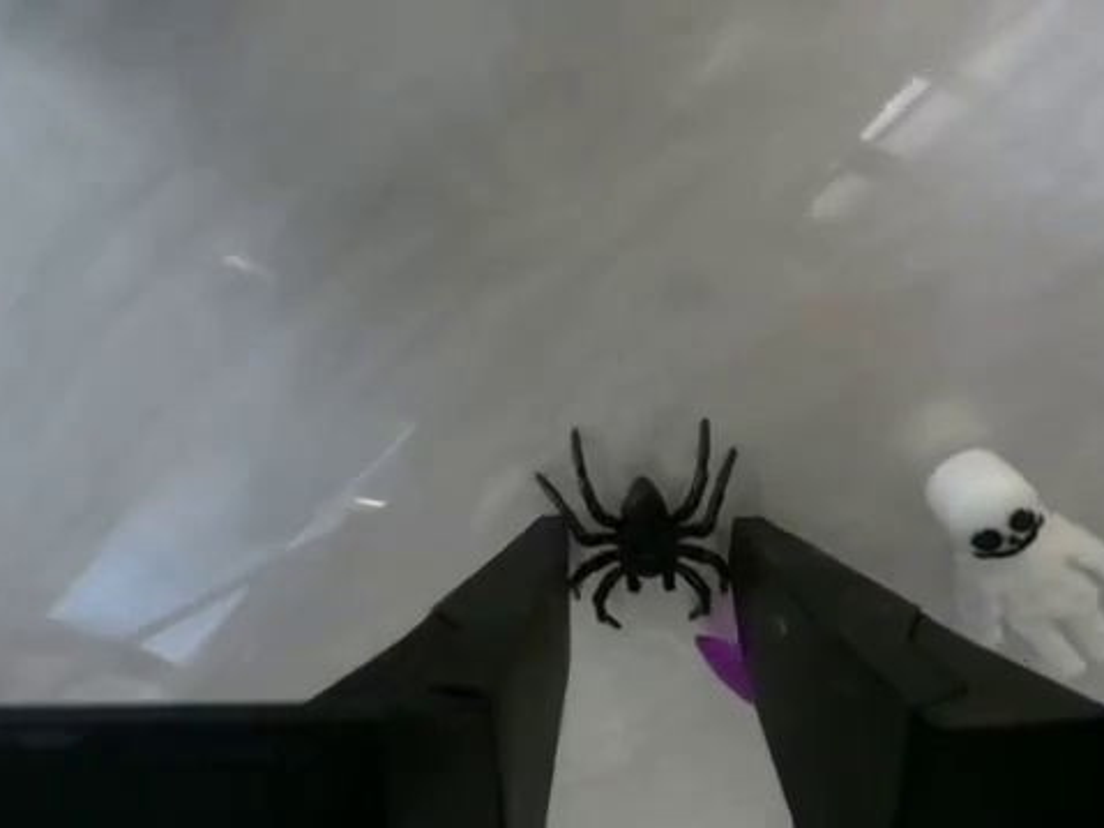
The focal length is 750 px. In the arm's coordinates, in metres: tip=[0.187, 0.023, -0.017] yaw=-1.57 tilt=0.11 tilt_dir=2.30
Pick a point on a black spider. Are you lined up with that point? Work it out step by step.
Black spider: at (646, 533)
Going straight down, the gripper lands at: (656, 551)
Gap right in the picture ~ -0.001 m
Gap up in the picture ~ 0.007 m
Picture right, in the arm's axes = (cos(yaw), sin(yaw)) = (cos(-1.57), sin(-1.57)) = (0.001, -1.000)
Picture up, in the arm's axes = (-sin(yaw), cos(yaw)) = (1.000, 0.001)
Move = gap right * picture right + gap up * picture up = -0.001 * (0.001, -1.000) + 0.007 * (1.000, 0.001) = (0.007, 0.001) m
Goal = tip + move = (0.187, 0.023) + (0.007, 0.001) = (0.194, 0.024) m
Distance to move = sqrt(0.007**2 + 0.001**2) = 0.007 m
Lined up (within 0.02 m)? 0.007 < 0.02, so yes
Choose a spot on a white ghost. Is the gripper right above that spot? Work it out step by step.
White ghost: at (1024, 552)
Going straight down, the gripper lands at: (656, 551)
Gap right in the picture ~ 0.046 m
Gap up in the picture ~ 0.009 m
Picture right, in the arm's axes = (cos(yaw), sin(yaw)) = (cos(-1.57), sin(-1.57)) = (0.001, -1.000)
Picture up, in the arm's axes = (-sin(yaw), cos(yaw)) = (1.000, 0.001)
Move = gap right * picture right + gap up * picture up = 0.046 * (0.001, -1.000) + 0.009 * (1.000, 0.001) = (0.009, -0.046) m
Goal = tip + move = (0.187, 0.023) + (0.009, -0.046) = (0.196, -0.023) m
Distance to move = sqrt(0.009**2 + (-0.046)**2) = 0.047 m
Lined up (within 0.02 m)? 0.047 >= 0.02, so no
